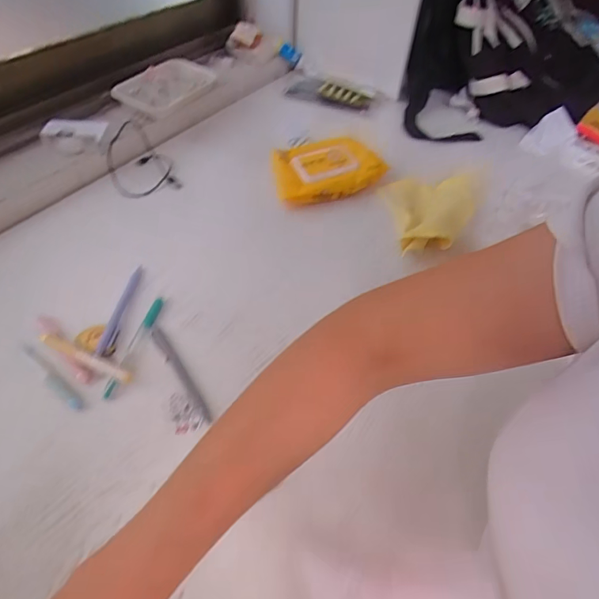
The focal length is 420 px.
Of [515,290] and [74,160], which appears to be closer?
[515,290]

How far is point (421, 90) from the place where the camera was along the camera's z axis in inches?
33.74

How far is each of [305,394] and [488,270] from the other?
0.136 metres

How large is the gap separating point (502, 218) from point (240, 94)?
0.593 m

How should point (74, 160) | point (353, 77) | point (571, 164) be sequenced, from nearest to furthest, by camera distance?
point (74, 160) → point (571, 164) → point (353, 77)

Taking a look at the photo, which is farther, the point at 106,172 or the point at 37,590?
the point at 106,172

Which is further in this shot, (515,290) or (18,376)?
(18,376)

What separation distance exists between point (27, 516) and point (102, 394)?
0.116m

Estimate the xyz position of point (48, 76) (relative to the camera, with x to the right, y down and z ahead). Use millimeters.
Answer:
(-398, -353, 667)

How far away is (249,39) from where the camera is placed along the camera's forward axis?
33.76 inches

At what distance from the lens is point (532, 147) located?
2.505ft

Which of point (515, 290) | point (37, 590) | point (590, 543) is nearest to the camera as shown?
point (590, 543)

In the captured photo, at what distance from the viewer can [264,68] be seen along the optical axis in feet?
2.931

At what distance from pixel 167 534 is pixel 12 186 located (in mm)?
577

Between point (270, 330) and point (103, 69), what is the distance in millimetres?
609

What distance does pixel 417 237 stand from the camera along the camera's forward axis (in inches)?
21.15

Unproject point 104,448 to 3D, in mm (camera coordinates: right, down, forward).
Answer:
(-184, 141, 403)

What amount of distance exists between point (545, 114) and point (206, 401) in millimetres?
788

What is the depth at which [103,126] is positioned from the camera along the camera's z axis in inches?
26.08

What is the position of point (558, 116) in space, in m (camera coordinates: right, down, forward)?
(0.482, -0.340, 0.768)

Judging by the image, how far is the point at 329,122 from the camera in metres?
0.836

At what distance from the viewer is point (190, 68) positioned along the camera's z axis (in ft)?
2.562

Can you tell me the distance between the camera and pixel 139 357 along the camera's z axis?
46.3 centimetres
